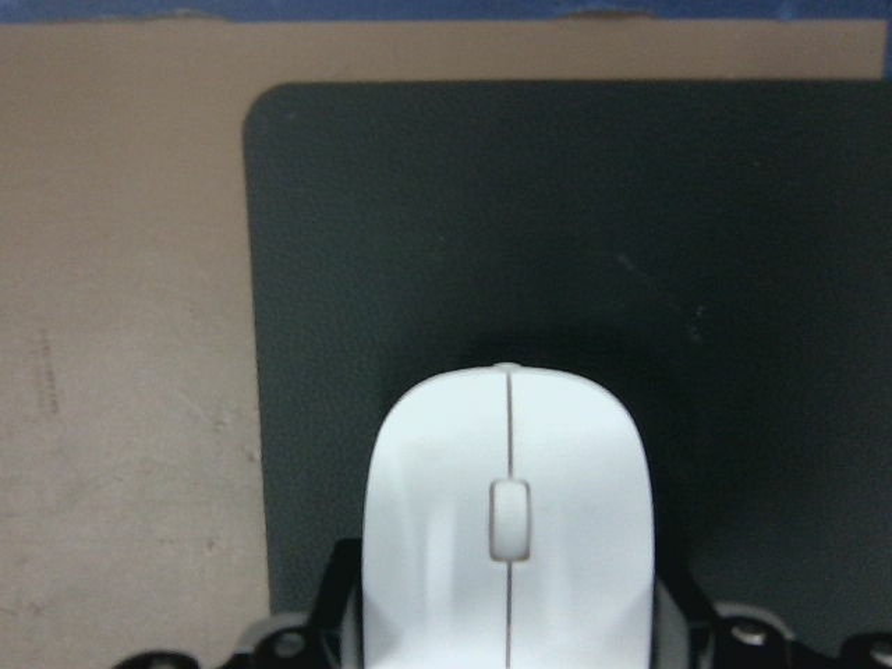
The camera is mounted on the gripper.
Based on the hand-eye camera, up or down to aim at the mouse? up
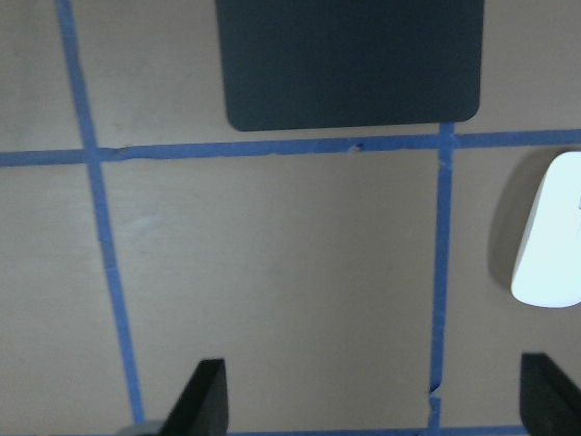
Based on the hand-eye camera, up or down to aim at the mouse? up
